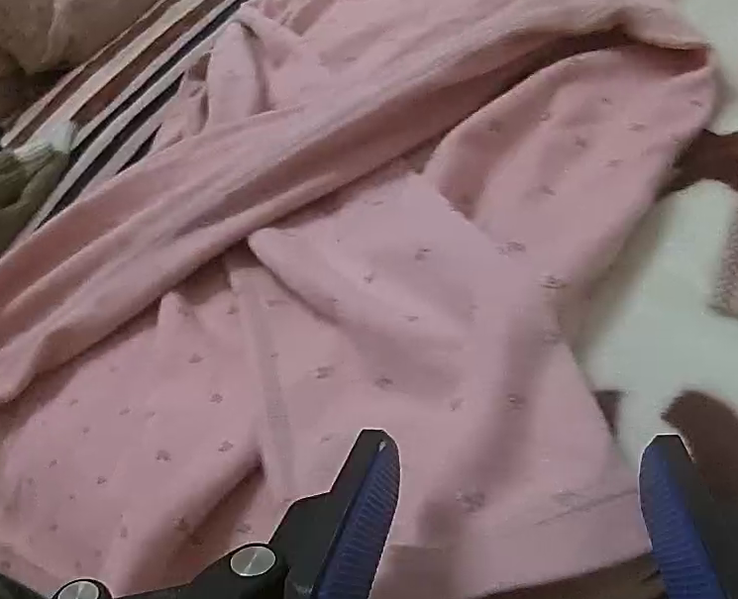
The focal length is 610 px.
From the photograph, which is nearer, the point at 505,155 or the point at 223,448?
the point at 223,448

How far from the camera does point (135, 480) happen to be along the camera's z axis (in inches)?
7.60

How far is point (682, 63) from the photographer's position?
22.2 centimetres

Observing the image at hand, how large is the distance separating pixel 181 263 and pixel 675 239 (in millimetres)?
195

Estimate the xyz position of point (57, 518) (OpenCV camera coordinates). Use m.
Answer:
(-0.130, 0.085, 0.213)

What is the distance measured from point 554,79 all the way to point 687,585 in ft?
0.686

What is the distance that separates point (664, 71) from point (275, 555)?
0.776 feet

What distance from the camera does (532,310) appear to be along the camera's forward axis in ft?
0.511

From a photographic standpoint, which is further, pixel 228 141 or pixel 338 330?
pixel 228 141

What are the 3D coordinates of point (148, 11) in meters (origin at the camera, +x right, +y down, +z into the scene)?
(-0.368, -0.437, 0.839)

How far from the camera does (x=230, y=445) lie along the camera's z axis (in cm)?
18.3

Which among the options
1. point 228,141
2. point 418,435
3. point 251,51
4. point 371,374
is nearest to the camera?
point 418,435

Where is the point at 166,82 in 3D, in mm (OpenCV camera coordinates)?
(-197, -196, 524)

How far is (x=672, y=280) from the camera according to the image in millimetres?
163

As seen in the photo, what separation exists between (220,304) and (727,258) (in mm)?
186

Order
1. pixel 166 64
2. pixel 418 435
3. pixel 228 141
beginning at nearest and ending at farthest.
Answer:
1. pixel 418 435
2. pixel 228 141
3. pixel 166 64

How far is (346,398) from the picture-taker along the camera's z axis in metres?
0.177

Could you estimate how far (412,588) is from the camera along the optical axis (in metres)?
0.115

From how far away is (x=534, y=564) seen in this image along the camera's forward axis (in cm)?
11.1

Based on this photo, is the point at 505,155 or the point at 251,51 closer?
the point at 505,155

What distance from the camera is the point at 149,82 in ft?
1.829

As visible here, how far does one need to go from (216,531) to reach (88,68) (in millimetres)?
765

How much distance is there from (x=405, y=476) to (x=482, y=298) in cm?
5.5
